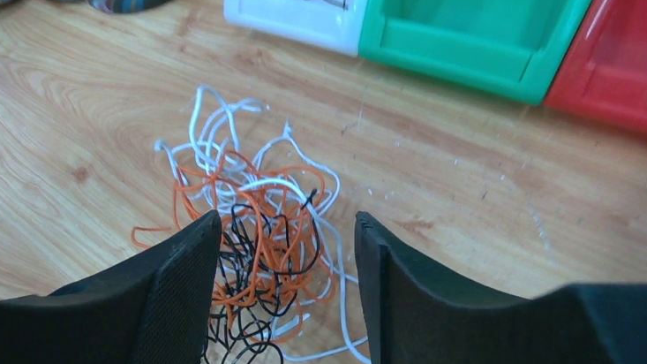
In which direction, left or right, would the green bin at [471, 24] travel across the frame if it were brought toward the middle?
left
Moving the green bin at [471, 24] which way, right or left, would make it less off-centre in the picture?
left
